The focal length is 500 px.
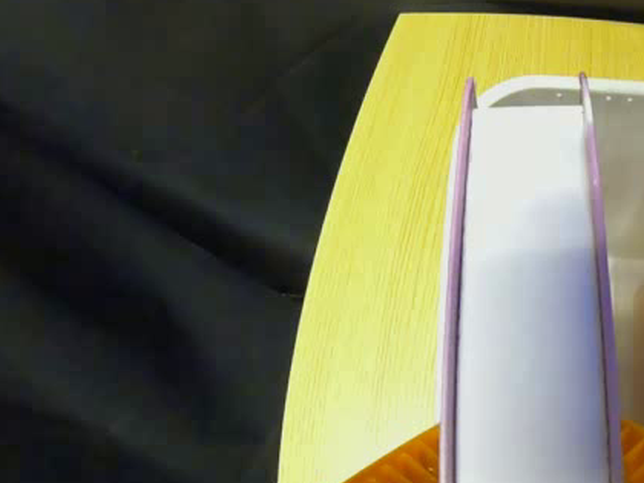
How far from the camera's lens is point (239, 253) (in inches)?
22.55

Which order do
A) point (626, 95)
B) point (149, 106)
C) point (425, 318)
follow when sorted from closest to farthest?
point (626, 95) < point (425, 318) < point (149, 106)

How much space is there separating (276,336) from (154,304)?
0.558 feet

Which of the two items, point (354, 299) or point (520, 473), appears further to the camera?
point (354, 299)

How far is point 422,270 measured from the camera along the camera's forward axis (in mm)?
314

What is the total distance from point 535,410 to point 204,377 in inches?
21.00

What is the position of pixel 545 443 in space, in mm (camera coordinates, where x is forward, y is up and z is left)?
(91, -52, -44)

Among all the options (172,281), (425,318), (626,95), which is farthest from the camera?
(172,281)

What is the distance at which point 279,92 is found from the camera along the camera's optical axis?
41.9 cm

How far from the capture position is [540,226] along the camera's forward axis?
11.9 cm

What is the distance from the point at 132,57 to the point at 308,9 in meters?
0.147

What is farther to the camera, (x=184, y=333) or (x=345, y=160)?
(x=184, y=333)

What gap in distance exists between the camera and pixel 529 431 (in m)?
0.094

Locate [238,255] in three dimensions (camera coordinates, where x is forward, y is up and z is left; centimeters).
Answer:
(57.5, -1.8, 10.0)

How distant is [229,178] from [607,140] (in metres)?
0.371

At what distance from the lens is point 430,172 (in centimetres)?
34.0

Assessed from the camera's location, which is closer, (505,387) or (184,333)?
(505,387)

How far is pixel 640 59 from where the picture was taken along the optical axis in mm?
321

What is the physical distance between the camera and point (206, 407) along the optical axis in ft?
1.879

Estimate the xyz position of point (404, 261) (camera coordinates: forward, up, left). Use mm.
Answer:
(321, -15, -54)

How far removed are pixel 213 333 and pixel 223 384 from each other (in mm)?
73

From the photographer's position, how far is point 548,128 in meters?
0.132

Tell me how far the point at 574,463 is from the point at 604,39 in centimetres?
40.5
